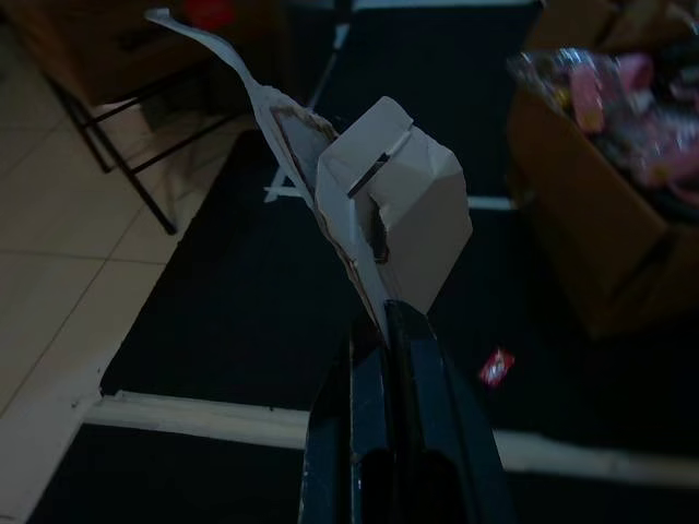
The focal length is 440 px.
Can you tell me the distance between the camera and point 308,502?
0.064 metres

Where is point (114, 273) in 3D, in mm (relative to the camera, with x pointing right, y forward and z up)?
(-604, 1142, -38)

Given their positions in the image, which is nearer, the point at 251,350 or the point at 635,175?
the point at 635,175

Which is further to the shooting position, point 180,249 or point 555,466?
point 180,249

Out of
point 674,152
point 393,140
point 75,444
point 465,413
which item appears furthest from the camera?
point 75,444

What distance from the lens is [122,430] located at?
86.5cm

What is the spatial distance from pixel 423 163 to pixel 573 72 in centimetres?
82.3

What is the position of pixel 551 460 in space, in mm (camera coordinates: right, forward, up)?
(335, 753, -338)

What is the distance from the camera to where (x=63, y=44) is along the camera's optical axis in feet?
2.638

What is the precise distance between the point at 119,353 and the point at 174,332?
0.122 meters

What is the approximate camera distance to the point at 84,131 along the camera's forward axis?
4.183ft

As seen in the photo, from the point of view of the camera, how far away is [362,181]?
12.3cm

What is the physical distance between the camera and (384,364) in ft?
0.265

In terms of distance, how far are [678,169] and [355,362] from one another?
81.2cm

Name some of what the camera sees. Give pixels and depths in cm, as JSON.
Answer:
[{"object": "small red wrapper", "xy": [497, 367], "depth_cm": 86.2}]

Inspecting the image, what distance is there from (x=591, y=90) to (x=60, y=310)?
1238 millimetres

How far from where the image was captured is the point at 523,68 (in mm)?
886

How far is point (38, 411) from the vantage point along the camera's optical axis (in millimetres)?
918
